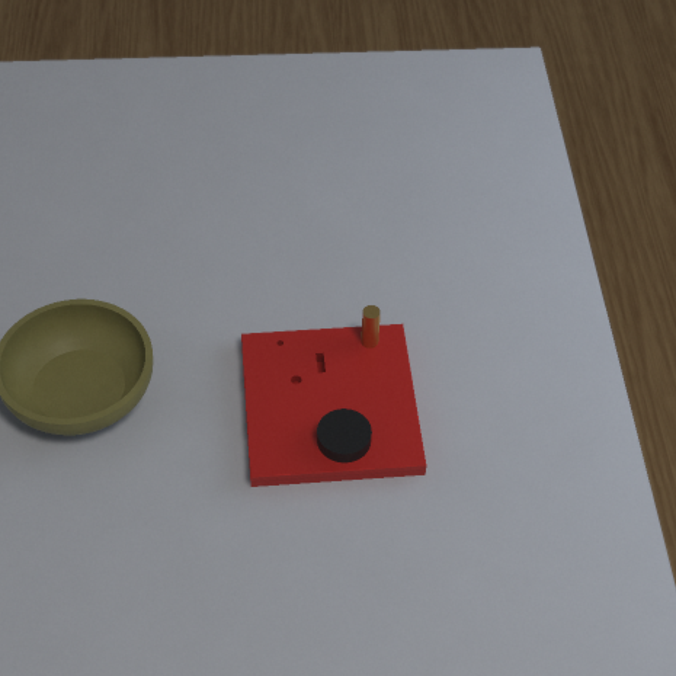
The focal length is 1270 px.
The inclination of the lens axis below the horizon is 51 deg.
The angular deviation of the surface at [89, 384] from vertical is 90 deg.
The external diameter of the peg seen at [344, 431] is 1.3 inches.
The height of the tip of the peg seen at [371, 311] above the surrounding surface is 1.2 inches.
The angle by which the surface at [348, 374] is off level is 0 deg.
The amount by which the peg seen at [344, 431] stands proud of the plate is 0.4 inches.
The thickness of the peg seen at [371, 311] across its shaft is 0.4 inches.
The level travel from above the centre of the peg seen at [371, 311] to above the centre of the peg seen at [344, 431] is 3.2 inches.
